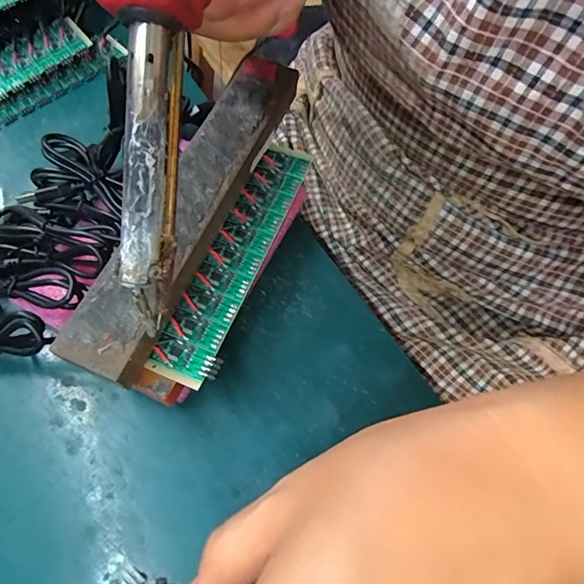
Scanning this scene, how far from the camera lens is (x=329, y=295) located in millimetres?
234

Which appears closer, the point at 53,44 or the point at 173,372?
the point at 173,372

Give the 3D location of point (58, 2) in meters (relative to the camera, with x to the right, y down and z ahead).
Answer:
(-0.181, -0.224, 0.306)

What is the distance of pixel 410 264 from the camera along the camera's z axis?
0.318 metres

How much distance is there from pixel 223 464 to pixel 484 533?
0.373ft

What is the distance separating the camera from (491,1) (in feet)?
0.515

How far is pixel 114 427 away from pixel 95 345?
0.058 m

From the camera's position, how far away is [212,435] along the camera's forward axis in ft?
0.670

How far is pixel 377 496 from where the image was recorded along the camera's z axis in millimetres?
126

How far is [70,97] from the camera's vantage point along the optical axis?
0.304 meters

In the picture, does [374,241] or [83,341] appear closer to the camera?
[83,341]

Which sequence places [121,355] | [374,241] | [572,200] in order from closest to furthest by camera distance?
[121,355] → [572,200] → [374,241]

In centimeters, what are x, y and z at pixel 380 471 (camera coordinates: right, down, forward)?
(2.5, 5.1, 13.0)

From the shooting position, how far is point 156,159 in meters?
0.136

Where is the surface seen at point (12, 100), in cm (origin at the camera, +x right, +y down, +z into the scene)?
(-20.4, -14.0, 29.3)

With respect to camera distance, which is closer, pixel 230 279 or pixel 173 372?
pixel 173 372

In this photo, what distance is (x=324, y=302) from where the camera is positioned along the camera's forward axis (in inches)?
9.12

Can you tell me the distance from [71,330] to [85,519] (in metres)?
0.084

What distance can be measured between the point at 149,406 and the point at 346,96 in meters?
0.250

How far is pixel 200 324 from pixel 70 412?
7.9 cm

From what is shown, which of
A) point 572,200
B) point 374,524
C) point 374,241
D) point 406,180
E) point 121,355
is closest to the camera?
point 374,524

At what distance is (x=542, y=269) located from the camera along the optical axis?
0.289 m
